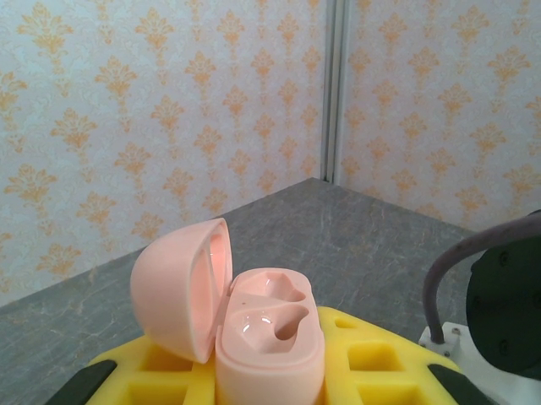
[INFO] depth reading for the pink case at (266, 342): 6.6 centimeters
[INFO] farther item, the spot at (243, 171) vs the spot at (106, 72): the spot at (243, 171)
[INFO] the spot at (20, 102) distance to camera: 41.2 centimeters
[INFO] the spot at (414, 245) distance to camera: 57.2 centimeters
